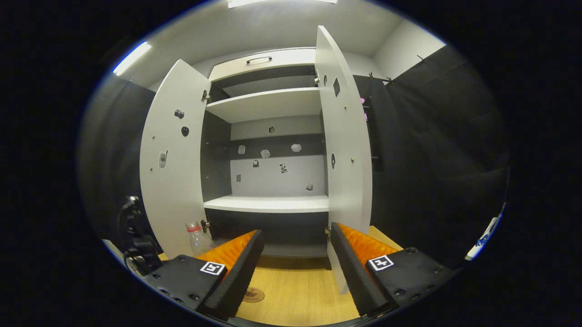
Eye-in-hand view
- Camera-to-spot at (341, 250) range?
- Roughly 9.8 cm.
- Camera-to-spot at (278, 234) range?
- Roughly 67.8 cm.
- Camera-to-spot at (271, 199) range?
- Roughly 63.6 cm.
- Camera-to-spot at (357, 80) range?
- Roughly 93.9 cm.
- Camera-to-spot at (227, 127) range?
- Roughly 70.9 cm.
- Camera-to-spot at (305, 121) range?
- Roughly 73.9 cm.
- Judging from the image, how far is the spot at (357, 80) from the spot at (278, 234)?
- Roughly 140.7 cm.
